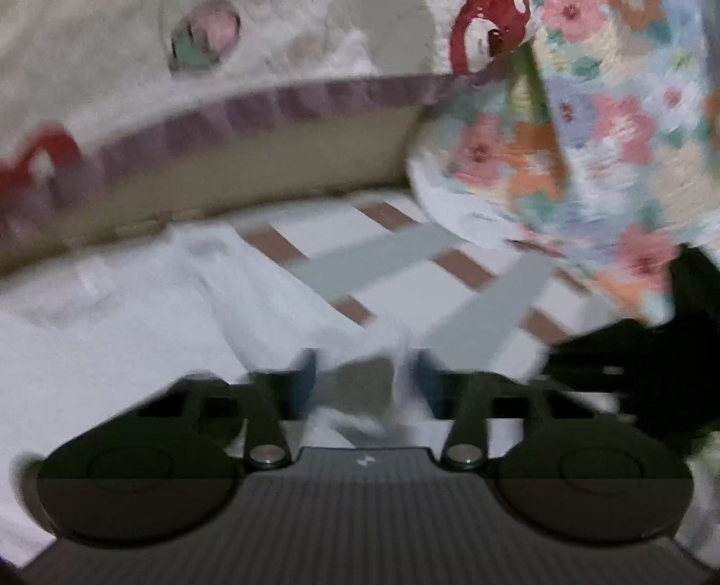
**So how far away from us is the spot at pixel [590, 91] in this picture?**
Approx. 51.0 cm.

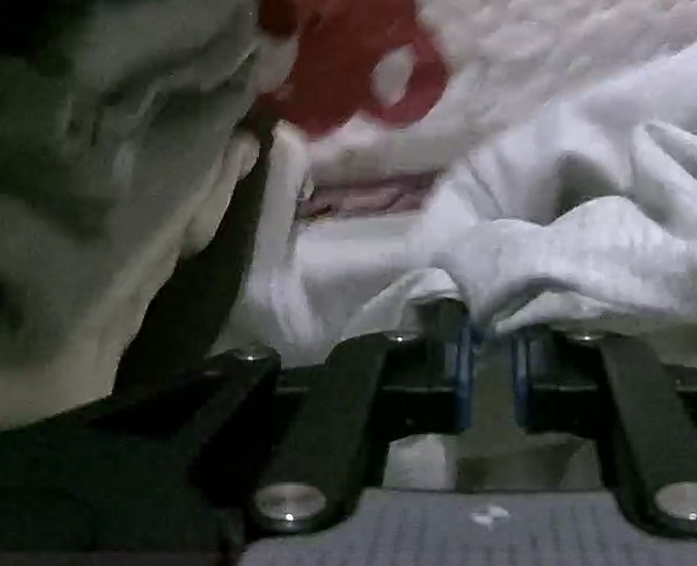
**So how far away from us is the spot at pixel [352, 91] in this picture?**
Approx. 49.2 cm.

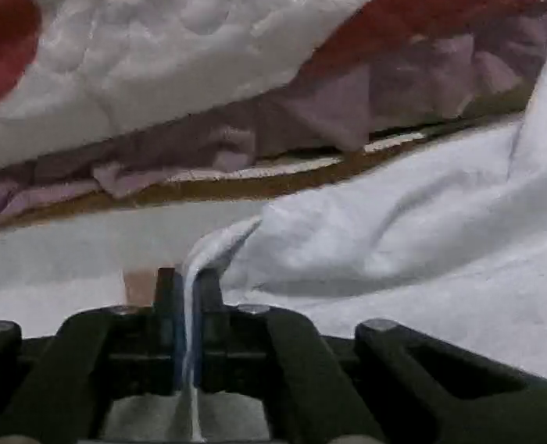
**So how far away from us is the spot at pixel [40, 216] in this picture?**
Approx. 27.6 cm.

